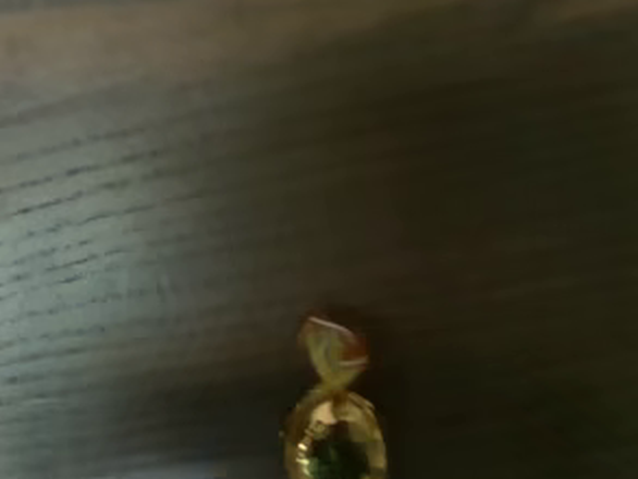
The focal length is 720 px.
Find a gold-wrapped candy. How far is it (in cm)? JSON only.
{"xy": [336, 445], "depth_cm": 13.8}
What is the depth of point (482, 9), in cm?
14.1
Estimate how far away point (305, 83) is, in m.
0.143
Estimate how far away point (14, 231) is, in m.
0.146
